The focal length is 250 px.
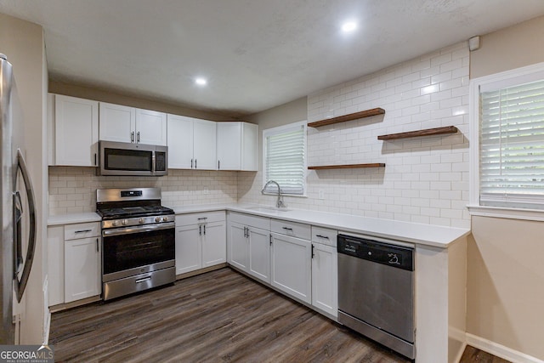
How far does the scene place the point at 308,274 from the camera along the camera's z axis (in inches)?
105

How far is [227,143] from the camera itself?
414 centimetres

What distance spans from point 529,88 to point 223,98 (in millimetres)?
3127

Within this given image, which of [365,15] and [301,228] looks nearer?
[365,15]

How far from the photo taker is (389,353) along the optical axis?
2031 millimetres

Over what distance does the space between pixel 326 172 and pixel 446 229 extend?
142 cm

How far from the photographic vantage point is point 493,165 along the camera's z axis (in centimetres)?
202

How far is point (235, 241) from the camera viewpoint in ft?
12.2

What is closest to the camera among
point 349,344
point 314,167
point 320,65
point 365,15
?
point 365,15

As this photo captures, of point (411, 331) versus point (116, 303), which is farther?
point (116, 303)

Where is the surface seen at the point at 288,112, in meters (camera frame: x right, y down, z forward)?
(0.25, -1.02, 3.76)

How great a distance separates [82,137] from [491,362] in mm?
4425

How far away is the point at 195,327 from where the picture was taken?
238 centimetres

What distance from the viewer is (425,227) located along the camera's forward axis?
2248 millimetres

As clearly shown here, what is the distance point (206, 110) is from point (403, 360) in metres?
4.04

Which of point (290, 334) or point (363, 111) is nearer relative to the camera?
point (290, 334)

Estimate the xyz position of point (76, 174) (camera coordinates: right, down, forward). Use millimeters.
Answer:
(-2427, -85, 3166)

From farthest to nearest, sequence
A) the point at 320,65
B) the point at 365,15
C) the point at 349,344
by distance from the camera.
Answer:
the point at 320,65, the point at 349,344, the point at 365,15

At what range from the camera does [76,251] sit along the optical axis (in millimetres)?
2705

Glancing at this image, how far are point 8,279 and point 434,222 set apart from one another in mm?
2802

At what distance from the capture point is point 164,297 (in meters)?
2.96

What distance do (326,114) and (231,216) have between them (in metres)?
1.98

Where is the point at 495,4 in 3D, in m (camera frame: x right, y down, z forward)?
(1.48, -1.17, 1.68)
